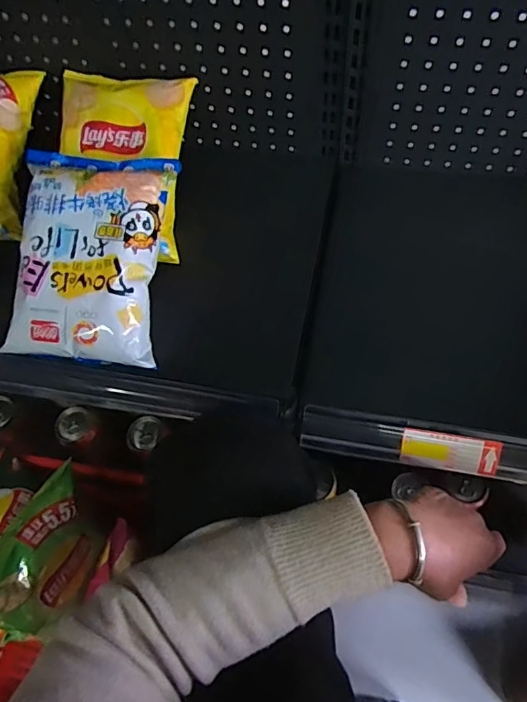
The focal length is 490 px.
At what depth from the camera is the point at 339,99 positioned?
1.911ft

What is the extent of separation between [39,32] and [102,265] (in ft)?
1.033

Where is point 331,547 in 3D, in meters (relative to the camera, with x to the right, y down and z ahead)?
(0.048, 0.140, 0.345)

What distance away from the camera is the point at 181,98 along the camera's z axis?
0.584 m

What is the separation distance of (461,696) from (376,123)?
2.649 feet

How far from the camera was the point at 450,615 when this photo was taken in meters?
0.753

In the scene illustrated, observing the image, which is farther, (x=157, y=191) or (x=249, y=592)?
(x=157, y=191)

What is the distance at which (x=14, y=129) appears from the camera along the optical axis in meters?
0.612

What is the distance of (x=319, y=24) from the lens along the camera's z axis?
1.685ft

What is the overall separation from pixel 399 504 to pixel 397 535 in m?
0.026

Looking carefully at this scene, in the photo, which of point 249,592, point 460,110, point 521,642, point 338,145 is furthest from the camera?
point 521,642

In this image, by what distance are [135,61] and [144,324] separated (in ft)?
1.048

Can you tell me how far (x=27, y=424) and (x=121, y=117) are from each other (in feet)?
1.556

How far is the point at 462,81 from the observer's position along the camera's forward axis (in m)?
0.526

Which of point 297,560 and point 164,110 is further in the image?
point 164,110

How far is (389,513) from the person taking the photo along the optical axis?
36.1cm

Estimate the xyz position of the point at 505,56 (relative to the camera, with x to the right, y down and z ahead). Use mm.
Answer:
(241, -293, 496)

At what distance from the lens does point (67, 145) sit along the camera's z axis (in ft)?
1.952

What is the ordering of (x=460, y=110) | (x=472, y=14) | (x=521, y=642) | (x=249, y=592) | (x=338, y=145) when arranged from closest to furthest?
1. (x=249, y=592)
2. (x=472, y=14)
3. (x=460, y=110)
4. (x=338, y=145)
5. (x=521, y=642)

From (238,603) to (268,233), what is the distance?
52.7 centimetres

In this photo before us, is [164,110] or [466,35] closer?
[466,35]

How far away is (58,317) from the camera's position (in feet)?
1.654

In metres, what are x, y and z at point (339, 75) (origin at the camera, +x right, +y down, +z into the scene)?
(0.085, -0.307, 0.557)
